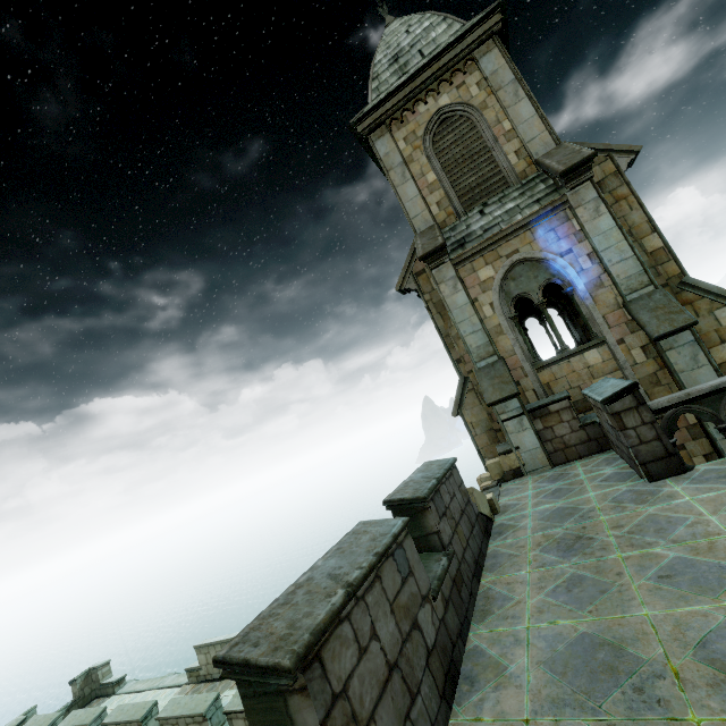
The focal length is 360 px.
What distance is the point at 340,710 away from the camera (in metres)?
2.43

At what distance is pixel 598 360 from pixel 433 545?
7515 millimetres

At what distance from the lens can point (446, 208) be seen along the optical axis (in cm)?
1225

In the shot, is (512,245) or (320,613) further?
(512,245)

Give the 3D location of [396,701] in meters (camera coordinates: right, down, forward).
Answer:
(0.27, 2.71, 2.91)

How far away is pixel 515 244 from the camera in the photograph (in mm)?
10617

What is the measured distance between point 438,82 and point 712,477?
44.0ft

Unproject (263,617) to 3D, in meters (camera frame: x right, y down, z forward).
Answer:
(-0.77, 1.98, 2.83)

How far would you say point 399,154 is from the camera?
42.5 feet

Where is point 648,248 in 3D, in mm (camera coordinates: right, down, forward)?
(7786, -3111, 9906)

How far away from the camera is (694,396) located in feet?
20.5

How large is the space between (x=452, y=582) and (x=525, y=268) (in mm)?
8887

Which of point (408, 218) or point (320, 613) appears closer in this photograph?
point (320, 613)

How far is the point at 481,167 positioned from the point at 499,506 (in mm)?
10310

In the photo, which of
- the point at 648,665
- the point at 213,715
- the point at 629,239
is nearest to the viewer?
the point at 648,665

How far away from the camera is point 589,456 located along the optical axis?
938cm

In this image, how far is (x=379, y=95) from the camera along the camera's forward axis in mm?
13758

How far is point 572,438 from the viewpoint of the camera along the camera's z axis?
9.56 meters

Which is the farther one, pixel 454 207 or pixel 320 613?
pixel 454 207

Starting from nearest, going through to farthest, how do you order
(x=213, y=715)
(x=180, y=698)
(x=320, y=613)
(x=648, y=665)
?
(x=320, y=613) < (x=648, y=665) < (x=213, y=715) < (x=180, y=698)

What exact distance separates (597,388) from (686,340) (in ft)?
8.74

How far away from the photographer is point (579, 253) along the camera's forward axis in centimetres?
995

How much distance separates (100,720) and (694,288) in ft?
76.5
